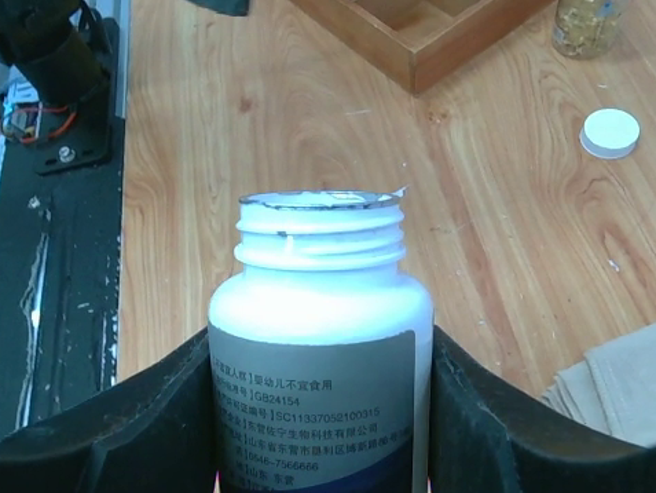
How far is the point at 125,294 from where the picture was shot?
412mm

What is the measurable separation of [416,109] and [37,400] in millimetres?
364

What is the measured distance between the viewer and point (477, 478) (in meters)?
0.079

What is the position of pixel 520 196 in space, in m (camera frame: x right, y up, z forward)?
(0.142, 0.037, 0.391)

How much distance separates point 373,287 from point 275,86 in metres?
0.427

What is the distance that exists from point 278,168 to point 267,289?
13.86 inches

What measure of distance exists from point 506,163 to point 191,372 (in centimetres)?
35.3

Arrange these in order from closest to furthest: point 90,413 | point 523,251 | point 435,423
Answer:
point 90,413 < point 435,423 < point 523,251

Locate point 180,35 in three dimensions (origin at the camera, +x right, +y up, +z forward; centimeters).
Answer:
(-15.1, 21.6, 56.1)

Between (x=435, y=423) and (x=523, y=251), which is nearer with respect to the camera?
(x=435, y=423)

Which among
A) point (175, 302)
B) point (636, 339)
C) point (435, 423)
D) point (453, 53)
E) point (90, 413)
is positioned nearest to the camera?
point (90, 413)

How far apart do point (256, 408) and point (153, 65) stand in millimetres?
516

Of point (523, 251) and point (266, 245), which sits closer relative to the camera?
point (266, 245)

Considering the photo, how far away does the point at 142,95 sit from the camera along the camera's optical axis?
0.524 m

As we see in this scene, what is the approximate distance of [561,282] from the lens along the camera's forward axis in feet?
1.153

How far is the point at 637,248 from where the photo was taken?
1.160 feet

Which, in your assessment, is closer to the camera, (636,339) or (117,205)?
(636,339)

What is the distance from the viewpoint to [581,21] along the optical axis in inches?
16.58

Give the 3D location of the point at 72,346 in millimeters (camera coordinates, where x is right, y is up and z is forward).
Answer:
(-188, -73, 397)

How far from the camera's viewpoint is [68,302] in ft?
1.367

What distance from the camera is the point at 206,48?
21.35 inches

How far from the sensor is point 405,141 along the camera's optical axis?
1.434ft

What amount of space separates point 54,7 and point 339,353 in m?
0.450
